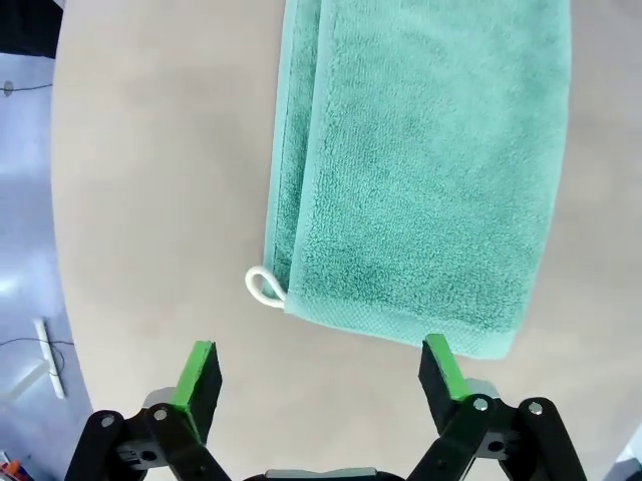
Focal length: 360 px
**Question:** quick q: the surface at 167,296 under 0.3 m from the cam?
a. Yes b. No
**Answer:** a.

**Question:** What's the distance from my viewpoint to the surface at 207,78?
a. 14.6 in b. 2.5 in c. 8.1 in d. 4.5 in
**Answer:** c.

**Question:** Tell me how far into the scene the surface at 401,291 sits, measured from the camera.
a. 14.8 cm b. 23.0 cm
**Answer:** b.

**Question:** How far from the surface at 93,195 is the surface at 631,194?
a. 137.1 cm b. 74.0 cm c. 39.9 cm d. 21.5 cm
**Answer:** c.

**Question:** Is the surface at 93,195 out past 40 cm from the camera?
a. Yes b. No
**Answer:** b.

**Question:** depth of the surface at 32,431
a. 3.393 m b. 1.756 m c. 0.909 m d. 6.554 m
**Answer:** b.

